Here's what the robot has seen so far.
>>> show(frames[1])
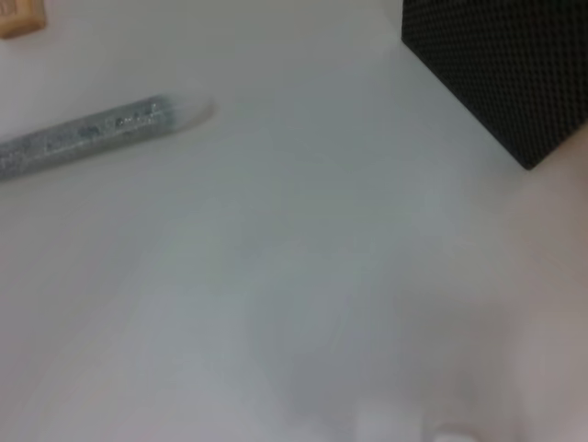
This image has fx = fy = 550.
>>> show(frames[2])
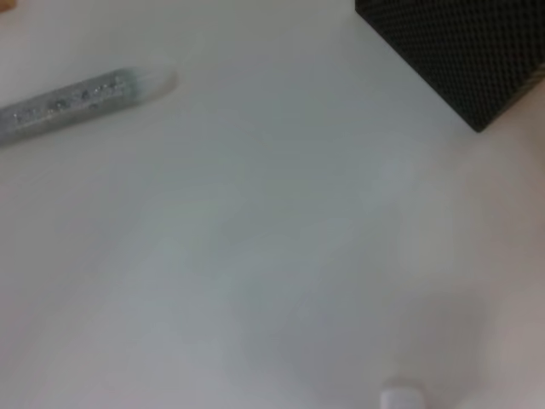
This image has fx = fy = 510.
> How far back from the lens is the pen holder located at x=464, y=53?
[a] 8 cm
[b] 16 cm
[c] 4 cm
[b]
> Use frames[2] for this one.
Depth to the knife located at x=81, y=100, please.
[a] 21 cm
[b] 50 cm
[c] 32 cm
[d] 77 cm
[a]
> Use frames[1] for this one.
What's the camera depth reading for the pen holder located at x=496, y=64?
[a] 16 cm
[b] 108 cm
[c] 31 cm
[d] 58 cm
[a]
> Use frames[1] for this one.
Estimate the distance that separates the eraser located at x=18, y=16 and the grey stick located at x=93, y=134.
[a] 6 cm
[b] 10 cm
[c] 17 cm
[a]
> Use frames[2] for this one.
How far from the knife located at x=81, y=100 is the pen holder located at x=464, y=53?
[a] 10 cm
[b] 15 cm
[b]
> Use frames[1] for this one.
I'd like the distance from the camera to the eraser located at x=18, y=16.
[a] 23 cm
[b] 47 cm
[a]
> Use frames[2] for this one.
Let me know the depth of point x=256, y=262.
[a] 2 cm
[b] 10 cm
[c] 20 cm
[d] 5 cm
[c]
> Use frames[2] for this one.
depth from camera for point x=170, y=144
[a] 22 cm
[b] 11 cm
[a]
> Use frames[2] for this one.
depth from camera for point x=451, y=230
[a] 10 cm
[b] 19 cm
[b]
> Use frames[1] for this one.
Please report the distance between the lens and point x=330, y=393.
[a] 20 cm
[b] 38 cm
[a]
